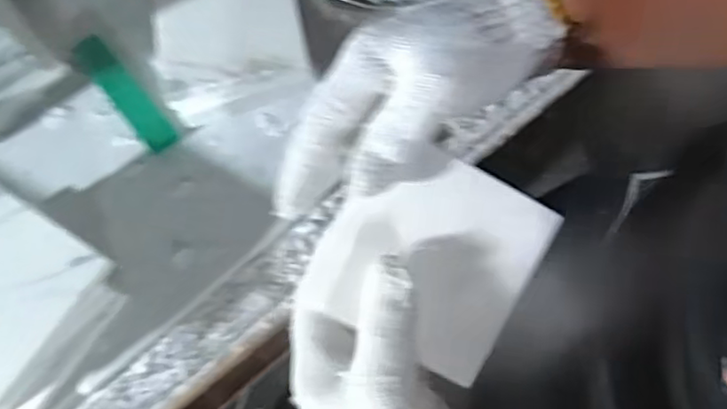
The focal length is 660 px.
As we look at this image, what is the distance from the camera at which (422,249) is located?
333mm

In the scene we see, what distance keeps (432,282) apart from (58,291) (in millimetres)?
217

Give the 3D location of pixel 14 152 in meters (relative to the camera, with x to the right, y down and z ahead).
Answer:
(-0.254, -0.038, 0.479)

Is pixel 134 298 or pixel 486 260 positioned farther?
pixel 134 298

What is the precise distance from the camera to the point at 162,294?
439mm

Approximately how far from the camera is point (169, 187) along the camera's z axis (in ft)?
1.527

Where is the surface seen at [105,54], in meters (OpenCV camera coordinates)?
(-0.195, -0.113, 0.496)

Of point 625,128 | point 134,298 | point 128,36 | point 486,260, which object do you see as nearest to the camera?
point 486,260

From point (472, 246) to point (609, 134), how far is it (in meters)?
0.327

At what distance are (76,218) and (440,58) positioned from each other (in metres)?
0.295

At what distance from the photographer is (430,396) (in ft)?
1.004

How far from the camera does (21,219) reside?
39.2cm

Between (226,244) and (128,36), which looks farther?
(128,36)

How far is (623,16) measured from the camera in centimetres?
33.6

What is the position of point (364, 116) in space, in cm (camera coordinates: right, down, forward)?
(0.0, -4.3, 31.9)

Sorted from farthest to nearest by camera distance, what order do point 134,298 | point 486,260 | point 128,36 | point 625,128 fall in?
1. point 625,128
2. point 128,36
3. point 134,298
4. point 486,260

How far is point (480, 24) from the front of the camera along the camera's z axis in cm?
31.2

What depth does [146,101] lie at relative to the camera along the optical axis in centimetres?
48.2

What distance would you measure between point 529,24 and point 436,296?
14.2cm

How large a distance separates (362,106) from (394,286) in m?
0.088

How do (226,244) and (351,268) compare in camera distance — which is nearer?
(351,268)

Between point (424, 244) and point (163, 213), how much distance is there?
0.698 ft

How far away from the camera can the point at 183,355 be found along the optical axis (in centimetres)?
43.5
